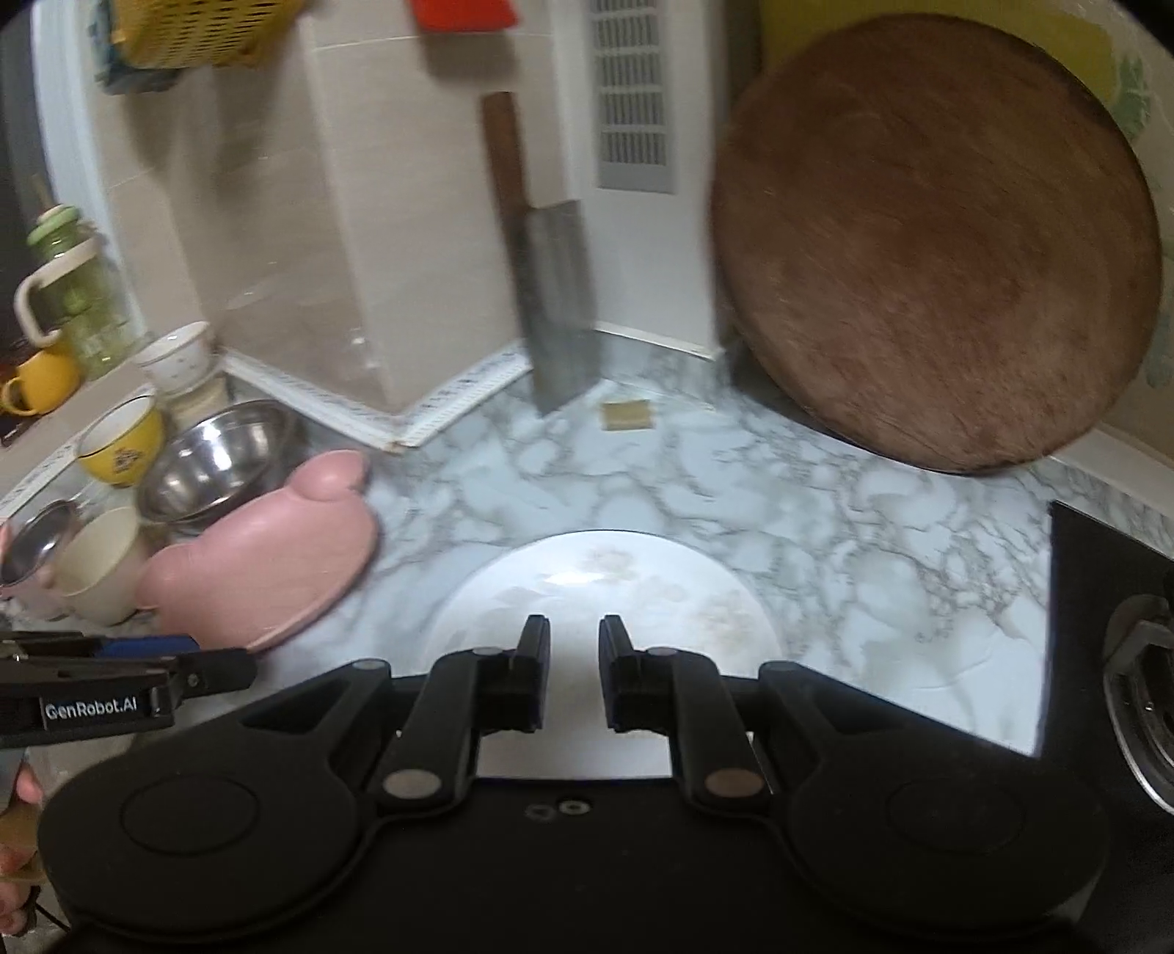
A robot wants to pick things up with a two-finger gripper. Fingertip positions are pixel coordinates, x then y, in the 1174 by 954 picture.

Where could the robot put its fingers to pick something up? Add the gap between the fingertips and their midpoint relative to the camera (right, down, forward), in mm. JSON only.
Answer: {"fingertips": [[582, 425], [672, 415]], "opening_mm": 84, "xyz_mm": [47, -72, 497]}

